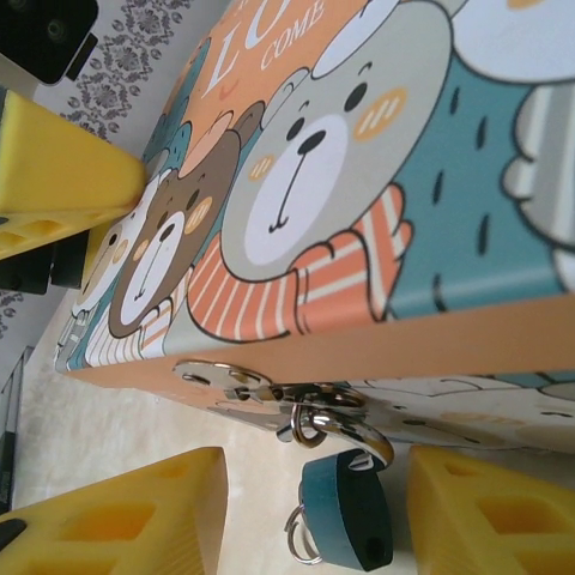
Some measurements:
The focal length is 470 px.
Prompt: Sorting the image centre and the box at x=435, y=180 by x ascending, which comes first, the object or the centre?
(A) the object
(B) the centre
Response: B

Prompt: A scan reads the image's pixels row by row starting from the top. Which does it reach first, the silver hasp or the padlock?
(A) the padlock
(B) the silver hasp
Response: B

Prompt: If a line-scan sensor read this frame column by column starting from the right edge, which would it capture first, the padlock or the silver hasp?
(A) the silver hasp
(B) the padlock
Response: B

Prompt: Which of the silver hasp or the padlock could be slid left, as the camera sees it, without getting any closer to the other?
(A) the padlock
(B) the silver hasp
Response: B

